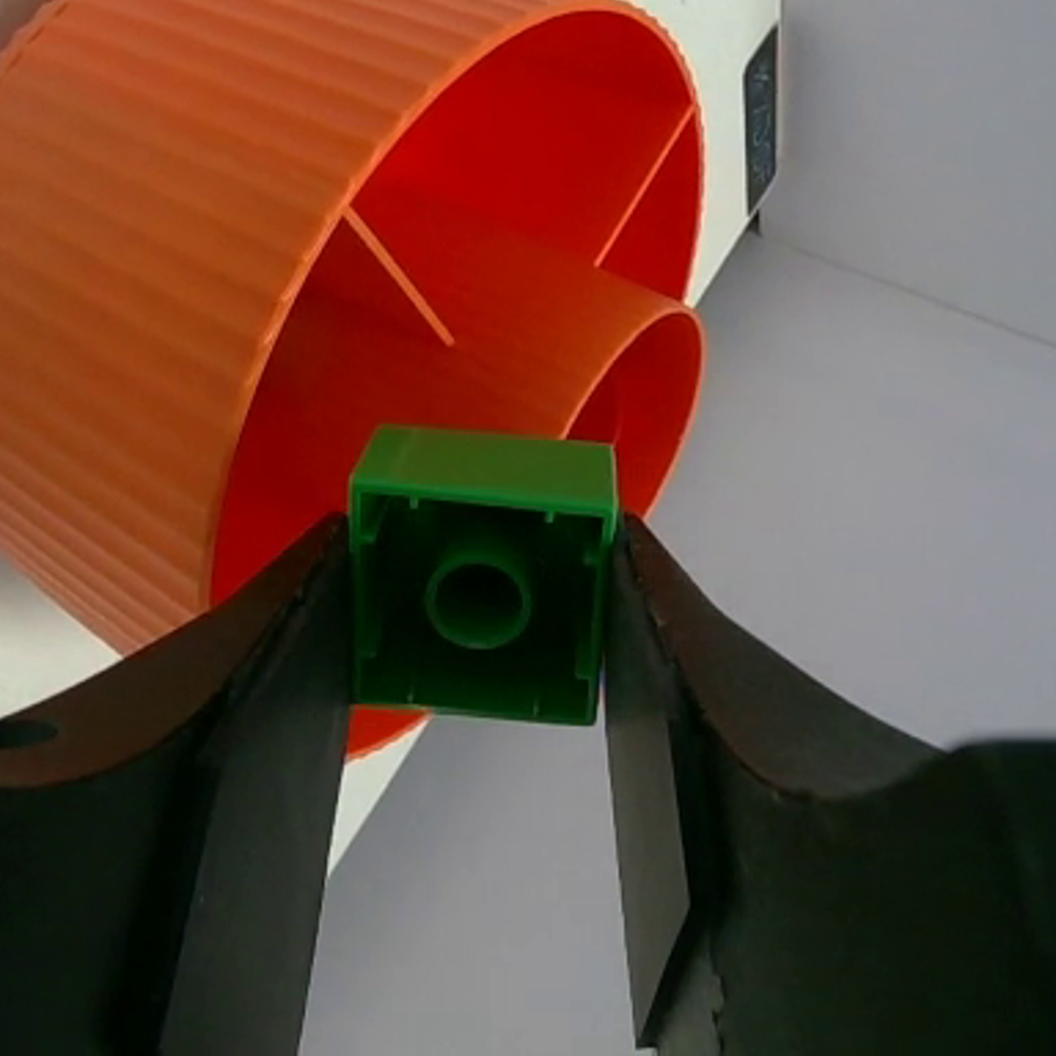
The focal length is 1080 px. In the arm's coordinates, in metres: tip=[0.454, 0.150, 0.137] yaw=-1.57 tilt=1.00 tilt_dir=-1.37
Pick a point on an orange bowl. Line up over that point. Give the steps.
Orange bowl: at (114, 259)
Spot straight below the gripper: (480, 531)
Offset right in the picture ~ -0.009 m
Offset up in the picture ~ 0.030 m
Picture right, in the arm's axes = (cos(yaw), sin(yaw)) = (cos(-1.57), sin(-1.57)) = (0.001, -1.000)
Picture up, in the arm's axes = (-sin(yaw), cos(yaw)) = (1.000, 0.001)
Move = offset right * picture right + offset up * picture up = -0.009 * (0.001, -1.000) + 0.030 * (1.000, 0.001) = (0.030, 0.009) m
Target = tip + move = (0.454, 0.150) + (0.030, 0.009) = (0.484, 0.159) m
Distance to move = sqrt(0.030**2 + 0.009**2) = 0.031 m
Lined up already (within 0.02 m)? 0.031 >= 0.02, so no
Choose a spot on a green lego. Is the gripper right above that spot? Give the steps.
Green lego: at (479, 592)
Spot straight below the gripper: (480, 531)
Offset right in the picture ~ -0.009 m
Offset up in the picture ~ 0.001 m
Picture right, in the arm's axes = (cos(yaw), sin(yaw)) = (cos(-1.57), sin(-1.57)) = (0.001, -1.000)
Picture up, in the arm's axes = (-sin(yaw), cos(yaw)) = (1.000, 0.001)
Move = offset right * picture right + offset up * picture up = -0.009 * (0.001, -1.000) + 0.001 * (1.000, 0.001) = (0.001, 0.009) m
Target = tip + move = (0.454, 0.150) + (0.001, 0.009) = (0.455, 0.159) m
Distance to move = sqrt(0.001**2 + 0.009**2) = 0.009 m
Lined up (within 0.02 m)? 0.009 < 0.02, so yes
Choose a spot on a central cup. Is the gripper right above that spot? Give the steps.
Central cup: at (647, 383)
Spot straight below the gripper: (480, 531)
Offset right in the picture ~ 0.071 m
Offset up in the picture ~ -0.027 m, ignoring height (the point only appears above the landing spot because of the viewpoint)
Picture right, in the arm's axes = (cos(yaw), sin(yaw)) = (cos(-1.57), sin(-1.57)) = (0.001, -1.000)
Picture up, in the arm's axes = (-sin(yaw), cos(yaw)) = (1.000, 0.001)
Move = offset right * picture right + offset up * picture up = 0.071 * (0.001, -1.000) + (-0.027) * (1.000, 0.001) = (-0.027, -0.071) m
Target = tip + move = (0.454, 0.150) + (-0.027, -0.071) = (0.427, 0.079) m
Distance to move = sqrt((-0.027)**2 + (-0.071)**2) = 0.076 m
Lined up (within 0.02 m)? 0.076 >= 0.02, so no
